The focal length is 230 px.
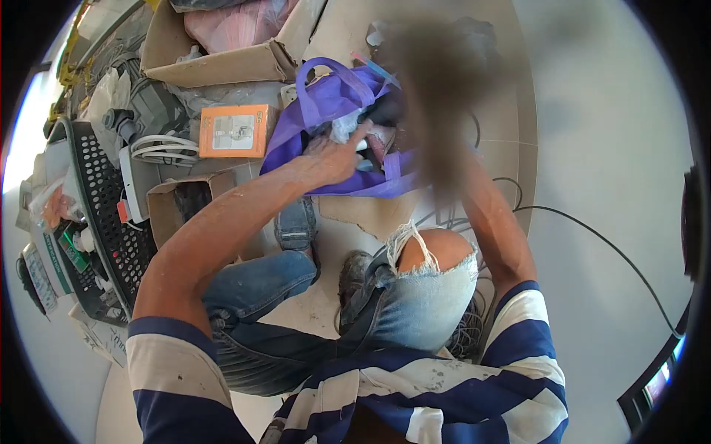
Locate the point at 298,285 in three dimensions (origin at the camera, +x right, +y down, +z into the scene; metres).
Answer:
(-0.119, 0.134, 0.477)

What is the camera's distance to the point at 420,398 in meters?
0.170

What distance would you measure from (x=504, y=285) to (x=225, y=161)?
64.4 centimetres

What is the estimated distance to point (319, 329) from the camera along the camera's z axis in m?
0.762

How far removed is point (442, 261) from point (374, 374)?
14.5 cm

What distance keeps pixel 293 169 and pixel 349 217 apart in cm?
31.7

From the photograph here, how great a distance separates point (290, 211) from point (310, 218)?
5.6 centimetres

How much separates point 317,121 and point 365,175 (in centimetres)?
15.3

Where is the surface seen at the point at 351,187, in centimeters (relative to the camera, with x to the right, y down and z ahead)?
(-0.3, -6.6, 40.4)

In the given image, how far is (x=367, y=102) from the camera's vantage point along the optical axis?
0.983 ft

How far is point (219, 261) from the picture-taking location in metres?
0.199

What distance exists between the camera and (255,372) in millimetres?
262

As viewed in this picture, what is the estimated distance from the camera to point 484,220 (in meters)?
0.285

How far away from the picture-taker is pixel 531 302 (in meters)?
0.204

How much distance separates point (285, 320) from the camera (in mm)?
727

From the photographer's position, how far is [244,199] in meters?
0.232

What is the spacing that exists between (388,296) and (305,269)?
0.995 ft

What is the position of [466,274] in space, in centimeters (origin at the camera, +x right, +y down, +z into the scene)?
(11.7, 5.1, 21.1)
